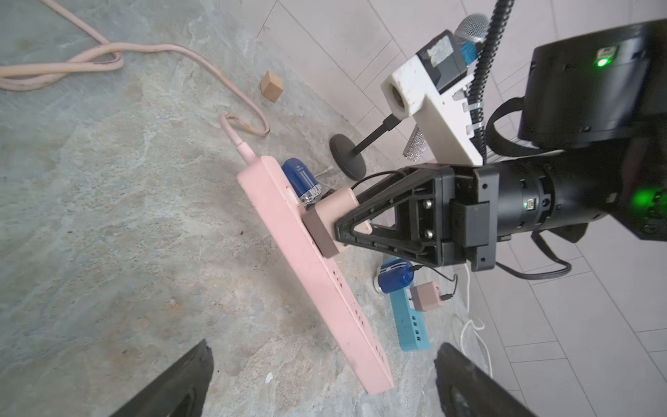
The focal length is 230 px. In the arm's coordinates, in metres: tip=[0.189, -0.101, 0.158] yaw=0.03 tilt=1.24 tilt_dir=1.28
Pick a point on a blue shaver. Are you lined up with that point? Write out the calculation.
Blue shaver: at (301, 180)
Going straight down, the gripper lands at: (196, 377)
Error right in the picture ≈ 0.069 m
Error up in the picture ≈ 0.232 m
Picture right, in the arm's axes = (cos(yaw), sin(yaw)) = (cos(0.03), sin(0.03)) = (1.000, 0.030)
Picture up, in the arm's axes = (-sin(yaw), cos(yaw)) = (-0.030, 1.000)
Move = error right × picture right + error up × picture up = 0.069 × (1.000, 0.030) + 0.232 × (-0.030, 1.000) = (0.062, 0.234) m
New position = tip + move = (0.189, -0.101) + (0.062, 0.234) = (0.251, 0.133) m
Length of the move = √(0.062² + 0.234²) = 0.242 m
Lined up (within 0.02 m)? 0.242 ≥ 0.02, so no
